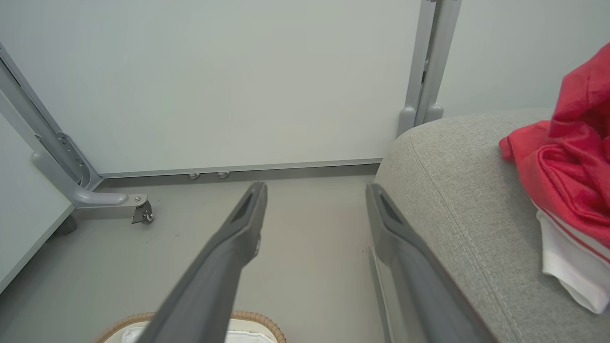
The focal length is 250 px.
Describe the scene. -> Two open gripper fingers point out over a plain grey floor, with white panels in grey frames standing behind, at least one of them on a caster. On the right is a grey fabric-covered seat with shiny red and white cloth on it. The rim of a basket-like container with a white inside shows at the bottom edge.
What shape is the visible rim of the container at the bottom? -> Curved, like part of an oval.
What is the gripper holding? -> Nothing; it's open and empty.
How far away from the viewer does the seat at [464, 190] sit? -> approximately 26.3 centimeters
Tell me the distance from the camera to pixel [343, 11]. -> approximately 47.0 centimeters
